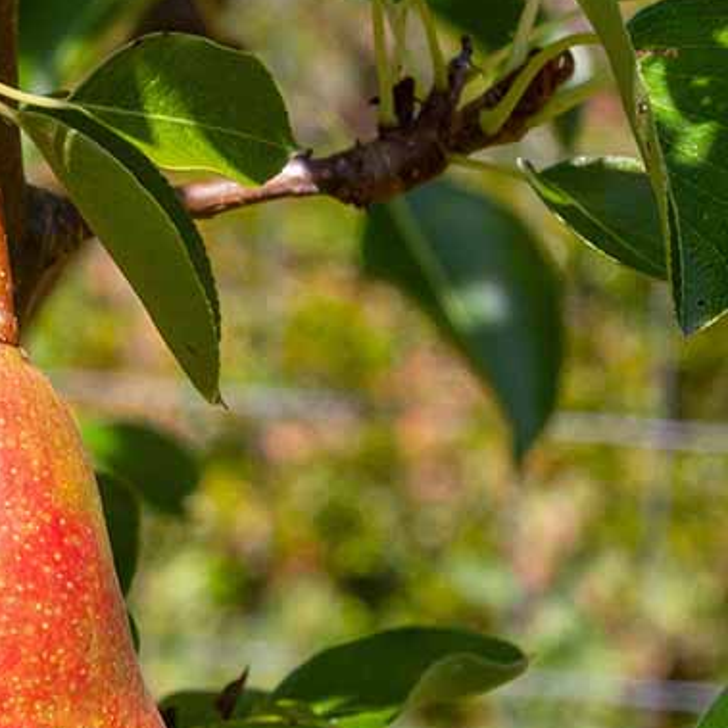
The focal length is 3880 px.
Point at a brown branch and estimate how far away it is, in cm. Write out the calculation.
Position in the image: (396, 145)
Edges: (198, 219), (573, 72)
Apparent span = √((573 - 198)² + (219 - 72)²) = 403 px
True span ≈ 5.7 cm
Depth = focal length × true span / apparent span = 3880 × 5.7 / 403 = 54.9 cm
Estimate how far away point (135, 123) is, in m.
0.518
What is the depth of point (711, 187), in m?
0.495
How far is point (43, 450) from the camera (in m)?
0.481
